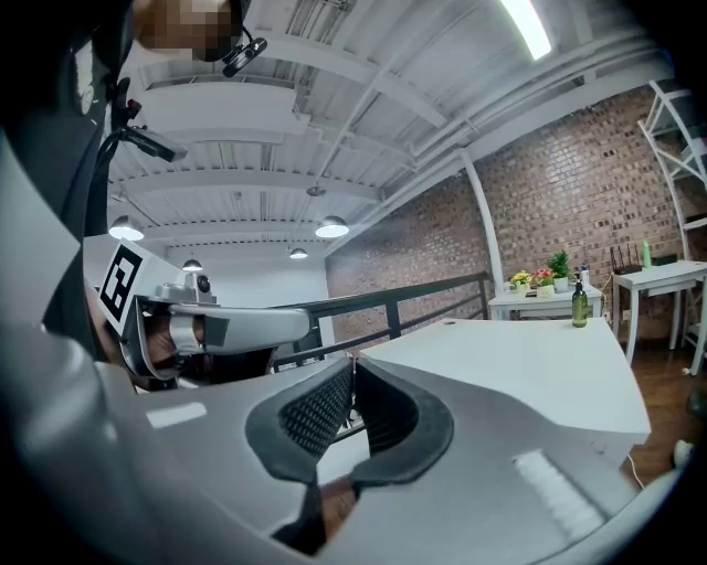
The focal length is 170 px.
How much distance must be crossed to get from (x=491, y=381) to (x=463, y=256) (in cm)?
195.4

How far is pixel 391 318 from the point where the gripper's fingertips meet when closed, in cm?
82.7

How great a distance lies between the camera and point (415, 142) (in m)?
1.849

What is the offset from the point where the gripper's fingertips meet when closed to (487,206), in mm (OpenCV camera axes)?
(1413, -785, 1306)

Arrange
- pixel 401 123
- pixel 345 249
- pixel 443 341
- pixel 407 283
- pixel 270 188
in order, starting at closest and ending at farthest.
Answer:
1. pixel 443 341
2. pixel 401 123
3. pixel 270 188
4. pixel 407 283
5. pixel 345 249

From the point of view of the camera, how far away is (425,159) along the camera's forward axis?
174.5cm

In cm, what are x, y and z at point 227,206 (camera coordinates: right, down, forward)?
(-247.1, -135.0, 265.5)

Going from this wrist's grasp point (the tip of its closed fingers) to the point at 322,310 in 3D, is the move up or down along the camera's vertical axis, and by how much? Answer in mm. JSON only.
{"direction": "down", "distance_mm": 93}

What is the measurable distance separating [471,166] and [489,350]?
2.024 m

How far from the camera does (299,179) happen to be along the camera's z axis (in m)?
2.229

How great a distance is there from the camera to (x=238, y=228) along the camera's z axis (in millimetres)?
3316

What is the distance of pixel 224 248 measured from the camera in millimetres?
4297

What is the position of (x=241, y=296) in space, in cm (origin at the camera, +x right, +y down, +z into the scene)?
(-340.8, 60.8, 448.2)

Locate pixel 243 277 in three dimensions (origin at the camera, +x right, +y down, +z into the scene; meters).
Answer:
(-3.365, 0.040, 4.554)

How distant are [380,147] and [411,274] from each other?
6.192 feet

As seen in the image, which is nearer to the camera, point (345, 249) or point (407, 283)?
point (407, 283)

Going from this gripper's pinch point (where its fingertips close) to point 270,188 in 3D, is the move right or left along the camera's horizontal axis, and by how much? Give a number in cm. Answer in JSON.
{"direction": "left", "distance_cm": 117.6}

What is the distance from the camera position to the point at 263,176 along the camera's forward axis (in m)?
1.978

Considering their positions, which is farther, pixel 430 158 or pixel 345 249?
pixel 345 249

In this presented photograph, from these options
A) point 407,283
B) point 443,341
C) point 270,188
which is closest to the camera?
point 443,341

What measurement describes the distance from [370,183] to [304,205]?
1.394 m

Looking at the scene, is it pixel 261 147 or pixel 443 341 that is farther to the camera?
pixel 261 147

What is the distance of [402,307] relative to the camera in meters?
2.845

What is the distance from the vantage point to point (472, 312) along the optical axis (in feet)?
5.861

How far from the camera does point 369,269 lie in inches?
143.41

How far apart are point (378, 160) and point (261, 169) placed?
5.621 feet

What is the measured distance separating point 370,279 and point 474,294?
216.9cm
